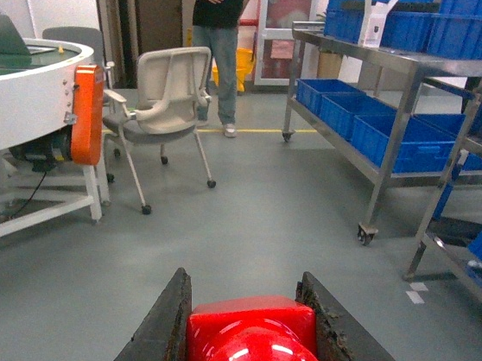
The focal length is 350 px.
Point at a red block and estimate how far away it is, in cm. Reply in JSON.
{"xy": [252, 346], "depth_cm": 6.9}
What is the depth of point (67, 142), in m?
1.50
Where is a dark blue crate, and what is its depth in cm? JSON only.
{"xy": [425, 148], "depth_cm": 155.6}
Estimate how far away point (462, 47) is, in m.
1.45
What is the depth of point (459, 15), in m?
1.46
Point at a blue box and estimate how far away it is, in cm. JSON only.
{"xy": [310, 88], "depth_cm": 244.2}
